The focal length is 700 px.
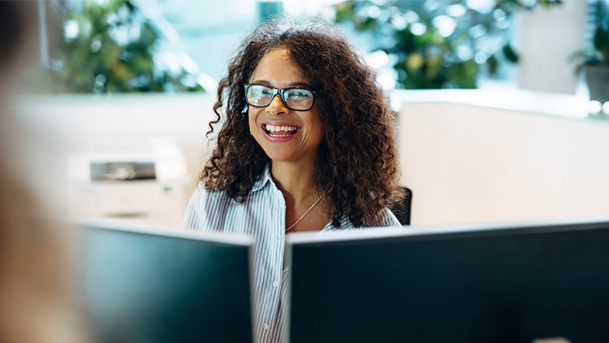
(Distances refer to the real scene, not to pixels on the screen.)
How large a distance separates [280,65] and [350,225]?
0.39m

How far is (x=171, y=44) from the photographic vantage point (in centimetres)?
470

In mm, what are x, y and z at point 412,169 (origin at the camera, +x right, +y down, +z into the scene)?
(457, -9, 2949)

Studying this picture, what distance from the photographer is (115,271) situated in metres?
0.77

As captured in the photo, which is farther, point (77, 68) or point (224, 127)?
point (77, 68)

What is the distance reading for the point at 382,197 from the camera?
162cm

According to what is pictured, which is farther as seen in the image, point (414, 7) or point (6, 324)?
point (414, 7)

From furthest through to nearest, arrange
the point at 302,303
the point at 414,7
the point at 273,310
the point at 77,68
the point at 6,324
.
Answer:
the point at 414,7, the point at 77,68, the point at 273,310, the point at 302,303, the point at 6,324

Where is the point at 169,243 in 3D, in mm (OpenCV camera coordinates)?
(-145, 77, 750)

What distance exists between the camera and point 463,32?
521cm

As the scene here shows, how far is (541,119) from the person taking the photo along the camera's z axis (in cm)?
221

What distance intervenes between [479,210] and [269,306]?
1.38 metres

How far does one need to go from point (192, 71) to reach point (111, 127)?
50.9 inches

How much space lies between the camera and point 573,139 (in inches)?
81.5

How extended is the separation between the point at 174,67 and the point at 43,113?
4.27 meters

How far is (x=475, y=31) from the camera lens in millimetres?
5352

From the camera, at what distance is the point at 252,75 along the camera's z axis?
1636 mm

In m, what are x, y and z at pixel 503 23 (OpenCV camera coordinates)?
(1.54, -1.15, 5.43)

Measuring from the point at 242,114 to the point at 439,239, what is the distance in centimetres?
101

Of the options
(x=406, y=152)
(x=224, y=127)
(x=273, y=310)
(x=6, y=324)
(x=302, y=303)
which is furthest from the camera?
(x=406, y=152)

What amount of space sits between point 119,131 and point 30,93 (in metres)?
3.06

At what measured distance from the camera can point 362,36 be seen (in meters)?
5.26

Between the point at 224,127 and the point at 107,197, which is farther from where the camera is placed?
the point at 107,197
